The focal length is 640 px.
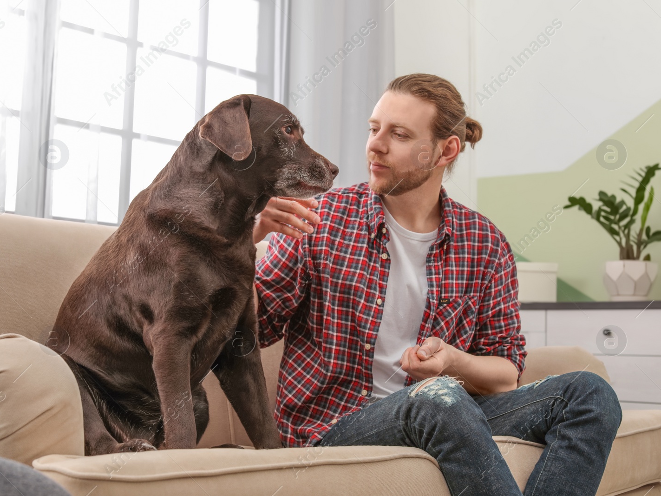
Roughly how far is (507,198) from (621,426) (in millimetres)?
2247

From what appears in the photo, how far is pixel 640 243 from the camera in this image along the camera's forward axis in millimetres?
3041

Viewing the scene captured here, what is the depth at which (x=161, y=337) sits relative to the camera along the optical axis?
3.57 feet

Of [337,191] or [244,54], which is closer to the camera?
[337,191]

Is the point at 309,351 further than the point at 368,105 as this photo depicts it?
No

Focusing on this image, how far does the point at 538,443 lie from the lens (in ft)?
4.55

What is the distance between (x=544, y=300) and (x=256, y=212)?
229cm

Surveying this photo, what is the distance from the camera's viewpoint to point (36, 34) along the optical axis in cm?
219

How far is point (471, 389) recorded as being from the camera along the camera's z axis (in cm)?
154

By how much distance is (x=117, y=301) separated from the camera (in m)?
1.16

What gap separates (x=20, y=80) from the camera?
2172 mm

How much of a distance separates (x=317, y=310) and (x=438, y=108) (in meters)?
0.65

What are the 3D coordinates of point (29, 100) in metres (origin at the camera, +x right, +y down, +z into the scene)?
(-1.03, -0.50, 2.17)

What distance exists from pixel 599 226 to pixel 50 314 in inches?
109

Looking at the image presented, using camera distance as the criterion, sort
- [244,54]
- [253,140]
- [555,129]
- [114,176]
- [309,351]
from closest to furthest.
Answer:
1. [253,140]
2. [309,351]
3. [114,176]
4. [244,54]
5. [555,129]

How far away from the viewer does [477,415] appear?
1186 mm

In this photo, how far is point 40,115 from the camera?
7.19 feet

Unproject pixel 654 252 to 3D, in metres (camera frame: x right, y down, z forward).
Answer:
(1.59, 0.02, 3.12)

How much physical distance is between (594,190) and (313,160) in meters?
2.48

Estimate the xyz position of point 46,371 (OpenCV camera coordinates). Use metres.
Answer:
(-0.43, 0.19, 0.98)

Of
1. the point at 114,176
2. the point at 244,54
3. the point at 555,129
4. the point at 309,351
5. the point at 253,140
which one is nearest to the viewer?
the point at 253,140

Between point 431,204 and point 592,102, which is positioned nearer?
point 431,204

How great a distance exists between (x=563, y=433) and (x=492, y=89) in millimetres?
2729
